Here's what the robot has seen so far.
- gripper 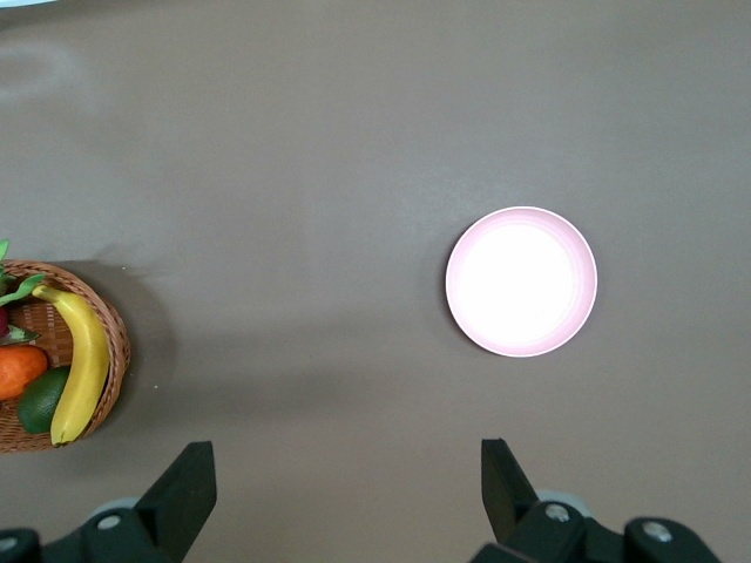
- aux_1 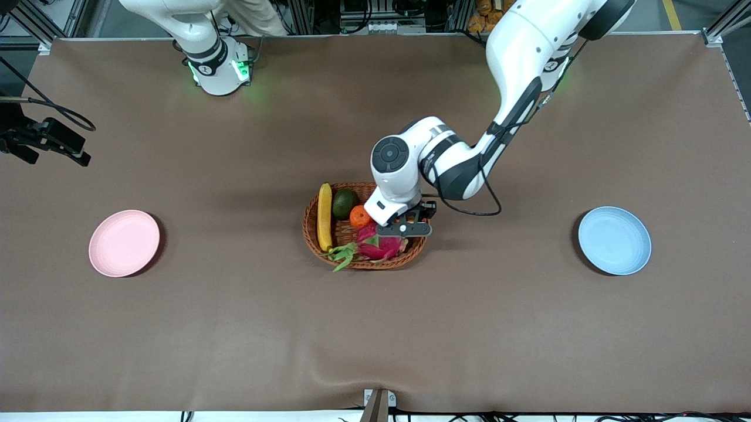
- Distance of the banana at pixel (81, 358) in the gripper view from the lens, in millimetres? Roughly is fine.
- 566 mm
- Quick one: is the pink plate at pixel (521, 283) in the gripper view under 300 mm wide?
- yes
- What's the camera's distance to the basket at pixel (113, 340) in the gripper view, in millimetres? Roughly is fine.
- 561 mm
